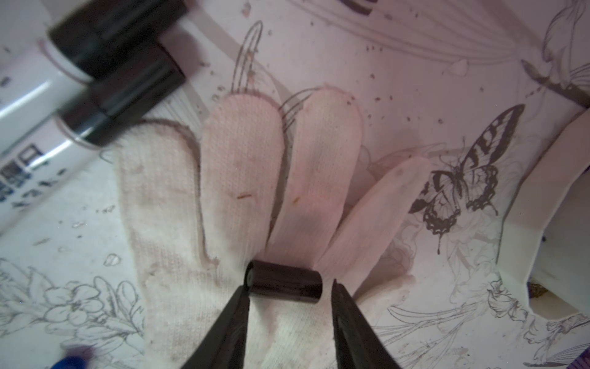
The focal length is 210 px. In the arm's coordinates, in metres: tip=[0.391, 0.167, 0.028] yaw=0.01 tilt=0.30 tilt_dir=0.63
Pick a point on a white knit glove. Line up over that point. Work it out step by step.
White knit glove: at (223, 192)
Spot straight below the gripper: (291, 299)
Gap right in the image ≈ -0.027 m
Gap up in the image ≈ 0.046 m
Image right, in the arm's axes = (cos(yaw), sin(yaw)) = (cos(0.01), sin(0.01)) = (1.000, 0.010)
Image up, in the arm's axes = (-sin(yaw), cos(yaw)) = (-0.010, 1.000)
Move = gap right × image right + gap up × image up = -0.027 × (1.000, 0.010) + 0.046 × (-0.010, 1.000) = (-0.027, 0.046) m
New position = tip + move = (0.391, 0.167) + (-0.027, 0.046) = (0.364, 0.213) m
Distance to move = √((-0.027)² + 0.046²) = 0.053 m
Lined up before the move (within 0.02 m)? 0.053 ≥ 0.02, so no
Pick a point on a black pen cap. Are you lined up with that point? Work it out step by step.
Black pen cap: at (284, 286)
Spot straight below the gripper: (291, 299)
Gap right in the image ≈ -0.004 m
Gap up in the image ≈ 0.011 m
Image right, in the arm's axes = (cos(yaw), sin(yaw)) = (cos(0.01), sin(0.01)) = (1.000, 0.010)
Image up, in the arm's axes = (-sin(yaw), cos(yaw)) = (-0.010, 1.000)
Move = gap right × image right + gap up × image up = -0.004 × (1.000, 0.010) + 0.011 × (-0.010, 1.000) = (-0.004, 0.011) m
New position = tip + move = (0.391, 0.167) + (-0.004, 0.011) = (0.387, 0.178) m
Distance to move = √((-0.004)² + 0.011²) = 0.012 m
Lined up (within 0.02 m)? 0.012 < 0.02, so yes
